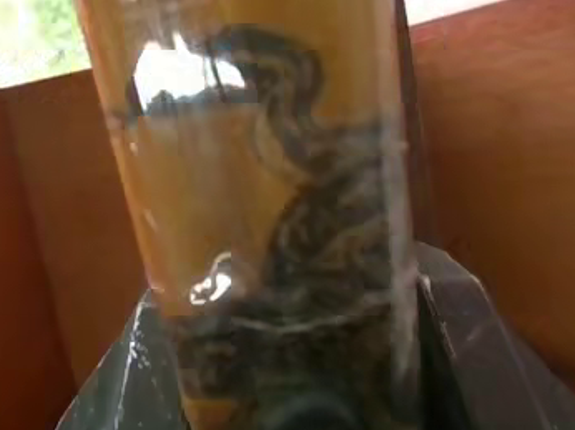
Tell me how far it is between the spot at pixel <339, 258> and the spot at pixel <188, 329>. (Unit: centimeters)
1.5
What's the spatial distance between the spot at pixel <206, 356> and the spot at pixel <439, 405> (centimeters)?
2.4
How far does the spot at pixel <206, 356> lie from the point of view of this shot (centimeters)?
5.9
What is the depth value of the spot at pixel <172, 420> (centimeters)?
6.2
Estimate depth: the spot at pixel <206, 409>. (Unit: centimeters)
6.0
